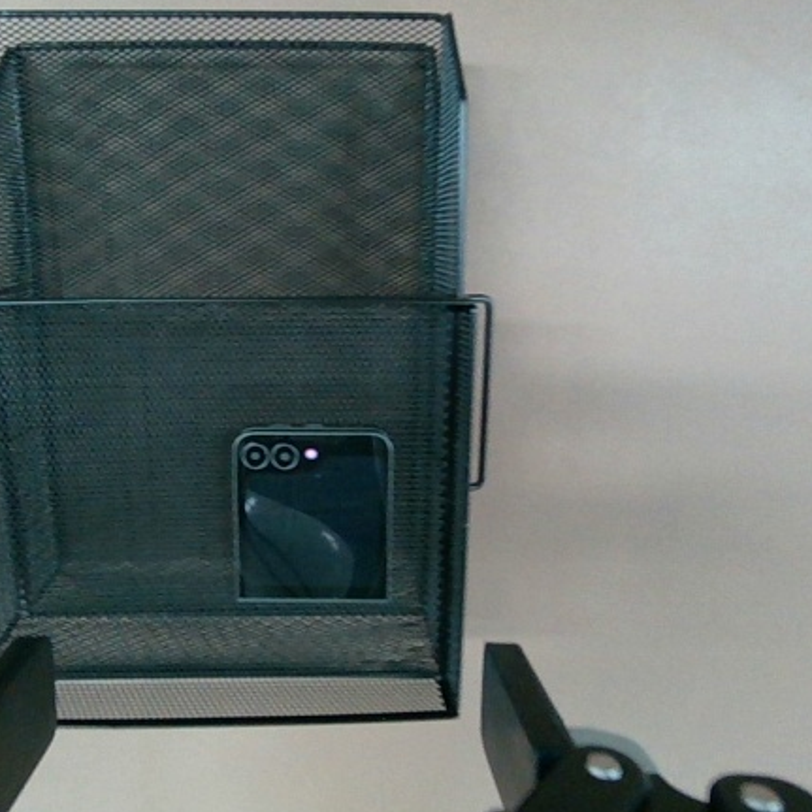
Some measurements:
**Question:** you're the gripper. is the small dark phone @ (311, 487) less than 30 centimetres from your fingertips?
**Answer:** Yep.

